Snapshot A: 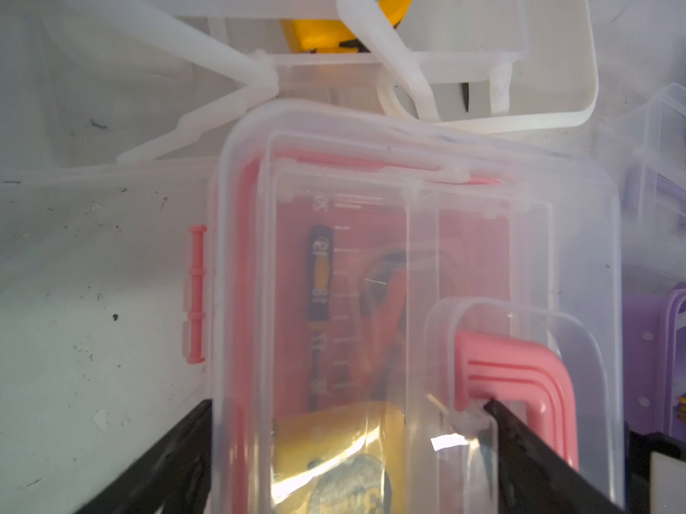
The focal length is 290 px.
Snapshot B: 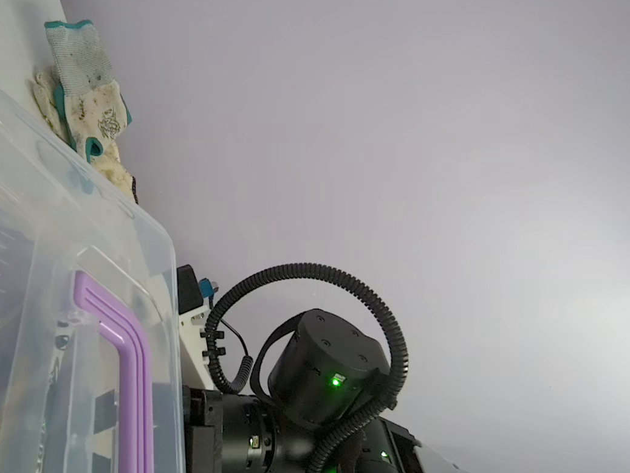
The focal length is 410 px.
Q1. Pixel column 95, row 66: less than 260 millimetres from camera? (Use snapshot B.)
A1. no

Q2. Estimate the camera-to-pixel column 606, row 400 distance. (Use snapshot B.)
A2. 780 millimetres

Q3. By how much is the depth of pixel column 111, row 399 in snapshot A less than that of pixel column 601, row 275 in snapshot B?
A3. 570 millimetres

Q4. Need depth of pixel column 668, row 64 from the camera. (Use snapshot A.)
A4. 329 millimetres

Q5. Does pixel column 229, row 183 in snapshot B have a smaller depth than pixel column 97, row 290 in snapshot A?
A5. no

